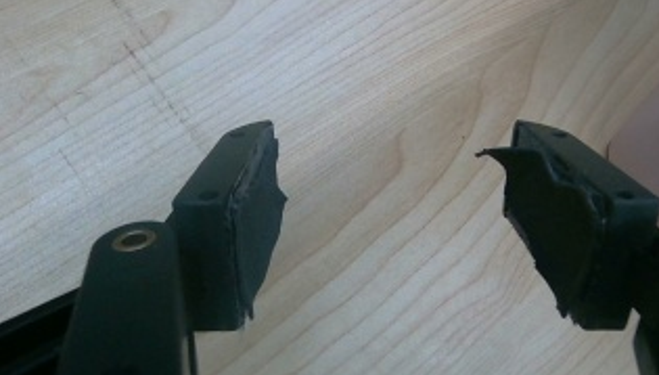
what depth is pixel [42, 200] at Depth: 16.3 centimeters.
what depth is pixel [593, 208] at Depth: 7.6 centimeters.
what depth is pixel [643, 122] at Depth: 19.1 centimeters.
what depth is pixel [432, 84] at Depth: 20.2 centimeters.
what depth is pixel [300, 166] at Depth: 18.2 centimeters.
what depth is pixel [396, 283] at Depth: 17.7 centimeters.
